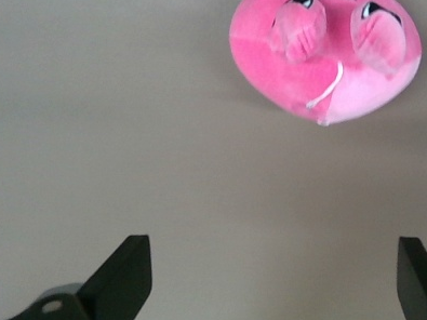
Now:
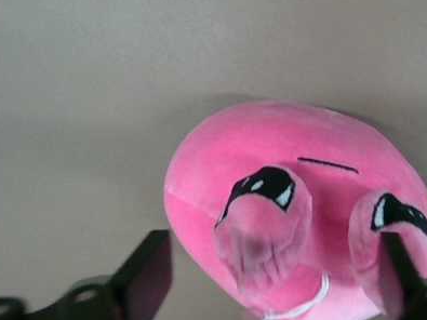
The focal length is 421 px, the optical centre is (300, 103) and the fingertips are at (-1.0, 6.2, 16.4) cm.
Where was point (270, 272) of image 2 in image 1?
[303, 42]
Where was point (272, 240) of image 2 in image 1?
[301, 22]
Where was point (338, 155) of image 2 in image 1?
out of view
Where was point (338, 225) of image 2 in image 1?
[344, 30]
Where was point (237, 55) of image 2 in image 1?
out of view
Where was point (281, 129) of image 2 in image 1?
out of view
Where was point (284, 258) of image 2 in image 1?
[310, 35]
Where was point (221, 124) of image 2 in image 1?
out of view
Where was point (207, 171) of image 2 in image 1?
[257, 14]
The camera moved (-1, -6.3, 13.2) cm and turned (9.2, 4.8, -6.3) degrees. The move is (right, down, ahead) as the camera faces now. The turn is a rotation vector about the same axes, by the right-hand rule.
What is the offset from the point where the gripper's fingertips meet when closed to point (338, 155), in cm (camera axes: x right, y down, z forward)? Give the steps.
Same point in image 1: out of view, so can't triangulate
Estimated depth: about 23.7 cm
Right of the camera = (x - centre x) * depth / focal length = (338 - 300) * 23.7 / 421 = 2.1 cm
Down from the camera = (y - centre y) * depth / focal length = (155 - 103) * 23.7 / 421 = 2.9 cm
From the fingertips = (right, down, depth) - fingertips = (2.1, 2.9, 23.7) - (-1.0, 6.2, 16.4) = (3.1, -3.3, 7.3) cm
If I closed now, would that point be between the fingertips? no
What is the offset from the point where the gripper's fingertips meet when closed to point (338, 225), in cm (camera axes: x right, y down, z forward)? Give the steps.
Same point in image 1: (344, 30)
Lens distortion: small
Without the rotation = (344, 30) rotated by (-9.2, -4.8, 6.3) degrees = (312, 102)
Shift in y = 102 - 225 = -123 px
Pixels from centre = 102 - 103 = -1 px
Depth = (focal length * move down - pixels from centre * move ahead) / shift = (421 * (-6.3) - (-1) * 13.2) / (-123) = (-2652.3 - (-13.2)) / (-123) = -2639.1 / (-123) = 21.5 cm
Right of the camera = (x - centre x) * depth / focal length = (338 - 300) * 21.5 / 421 = 1.9 cm
Down from the camera = (y - centre y) * depth / focal length = (225 - 103) * 21.5 / 421 = 6.2 cm
From the fingertips = (right, down, depth) - fingertips = (1.9, 6.2, 21.5) - (-1.0, 6.2, 16.4) = (2.9, 0.0, 5.1) cm
If I closed now, would that point be between the fingertips? no
